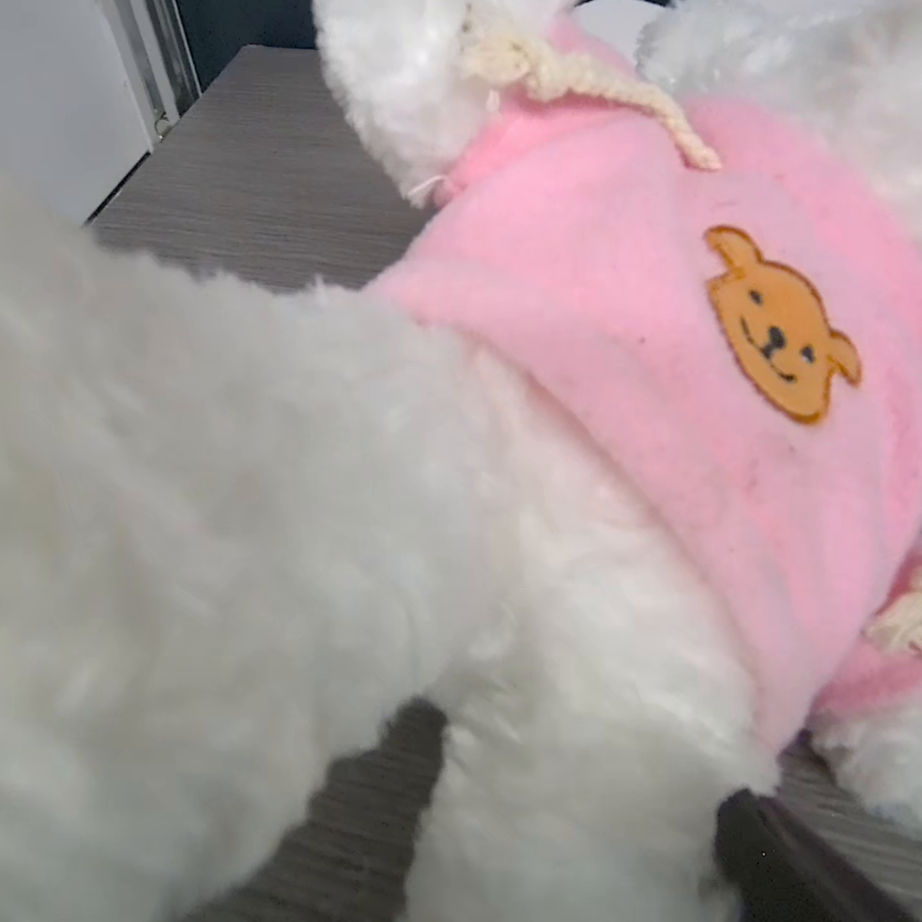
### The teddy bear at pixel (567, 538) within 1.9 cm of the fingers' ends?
no

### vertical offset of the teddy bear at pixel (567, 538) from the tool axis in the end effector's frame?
up 3.7 cm

